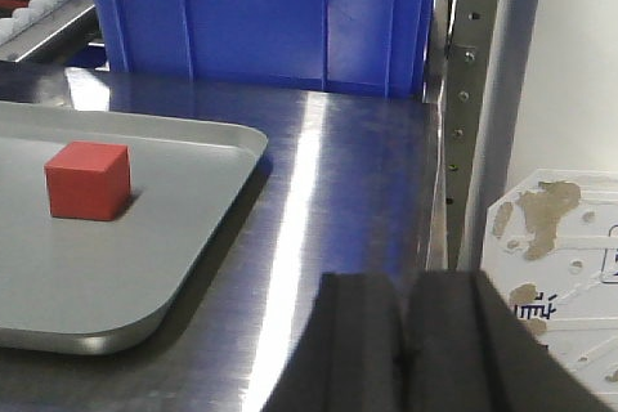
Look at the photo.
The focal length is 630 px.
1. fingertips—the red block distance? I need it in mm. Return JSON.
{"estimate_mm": 303}
